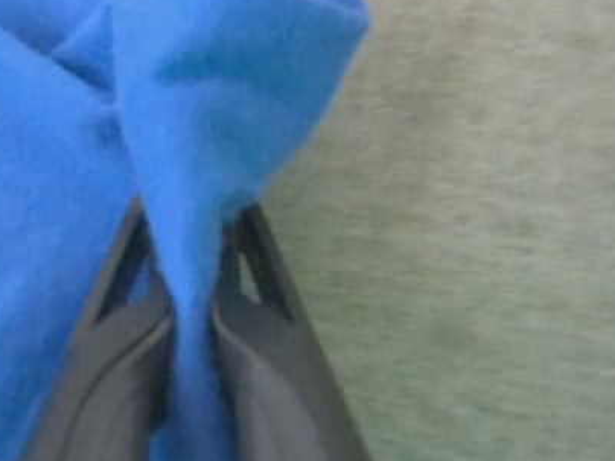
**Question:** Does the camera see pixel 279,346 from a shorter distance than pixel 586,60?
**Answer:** yes

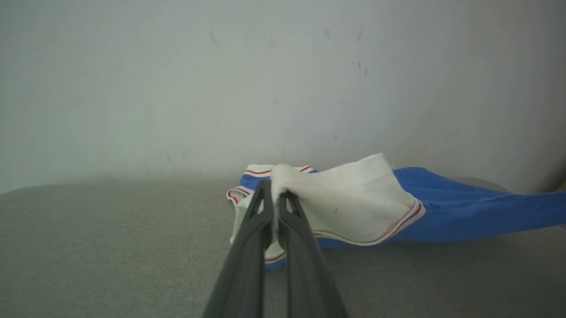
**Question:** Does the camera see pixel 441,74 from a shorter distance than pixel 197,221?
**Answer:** no

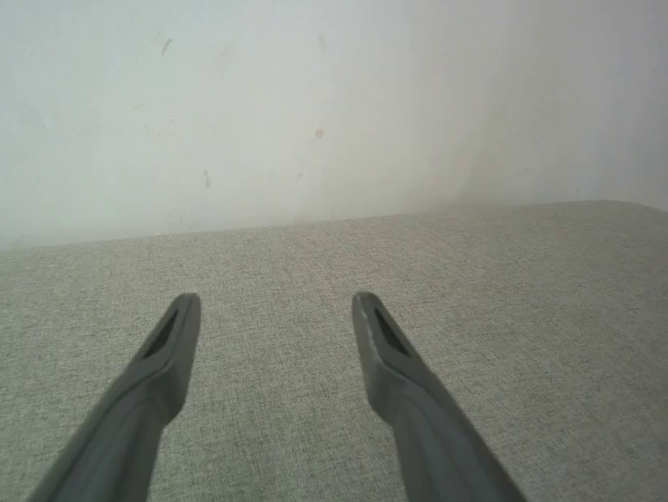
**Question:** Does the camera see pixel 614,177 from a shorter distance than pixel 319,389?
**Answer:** no

